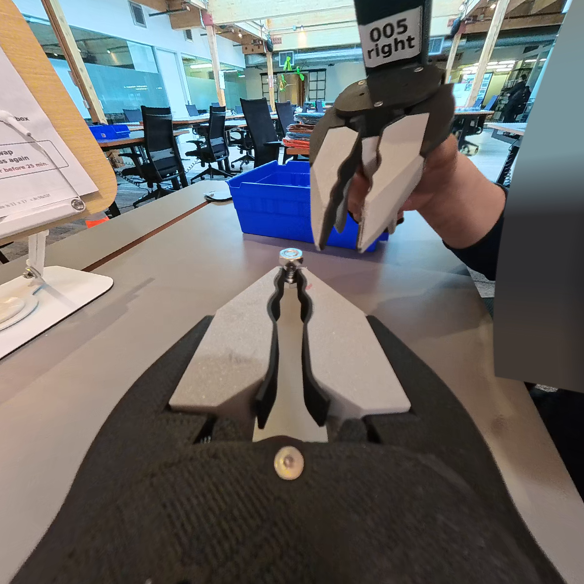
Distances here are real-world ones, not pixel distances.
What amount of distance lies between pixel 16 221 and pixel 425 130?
0.35 meters

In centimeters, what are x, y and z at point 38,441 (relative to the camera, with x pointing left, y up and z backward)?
(20.2, -11.9, -19.5)

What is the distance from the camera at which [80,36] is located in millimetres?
4936

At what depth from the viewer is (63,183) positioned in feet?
0.90

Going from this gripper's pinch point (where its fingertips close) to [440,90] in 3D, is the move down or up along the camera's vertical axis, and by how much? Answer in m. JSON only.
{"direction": "up", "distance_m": 0.118}

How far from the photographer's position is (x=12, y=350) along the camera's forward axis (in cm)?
26.9

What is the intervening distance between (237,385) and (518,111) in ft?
24.76

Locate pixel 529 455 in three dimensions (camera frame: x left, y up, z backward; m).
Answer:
(-0.172, -0.118, -0.178)

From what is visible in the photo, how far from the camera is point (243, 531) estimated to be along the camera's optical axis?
0.135 ft

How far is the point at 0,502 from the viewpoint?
0.542ft

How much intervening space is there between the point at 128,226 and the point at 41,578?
644 mm

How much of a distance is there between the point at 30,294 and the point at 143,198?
332.0 centimetres

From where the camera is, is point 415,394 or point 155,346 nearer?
point 415,394

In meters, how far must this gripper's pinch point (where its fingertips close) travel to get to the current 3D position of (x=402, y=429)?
0.11

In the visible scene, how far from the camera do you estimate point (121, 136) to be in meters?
2.42

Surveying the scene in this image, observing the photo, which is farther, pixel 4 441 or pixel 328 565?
pixel 4 441

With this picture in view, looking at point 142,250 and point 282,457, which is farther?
point 142,250

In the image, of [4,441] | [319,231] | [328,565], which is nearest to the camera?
[328,565]

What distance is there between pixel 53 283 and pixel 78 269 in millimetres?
46

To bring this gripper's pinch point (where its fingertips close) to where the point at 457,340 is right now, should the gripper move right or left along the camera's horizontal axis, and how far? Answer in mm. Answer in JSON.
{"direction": "right", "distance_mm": 179}

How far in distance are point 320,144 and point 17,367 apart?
36.5cm

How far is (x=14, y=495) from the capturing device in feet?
0.55

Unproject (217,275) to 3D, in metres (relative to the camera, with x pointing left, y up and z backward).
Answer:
(0.117, 0.025, -0.383)

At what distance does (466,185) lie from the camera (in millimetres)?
243

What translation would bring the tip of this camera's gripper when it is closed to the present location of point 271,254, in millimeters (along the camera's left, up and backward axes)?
(36, 53, -282)

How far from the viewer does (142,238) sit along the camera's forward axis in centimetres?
50.5

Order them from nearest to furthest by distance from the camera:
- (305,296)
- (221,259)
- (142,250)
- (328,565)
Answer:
1. (328,565)
2. (305,296)
3. (221,259)
4. (142,250)
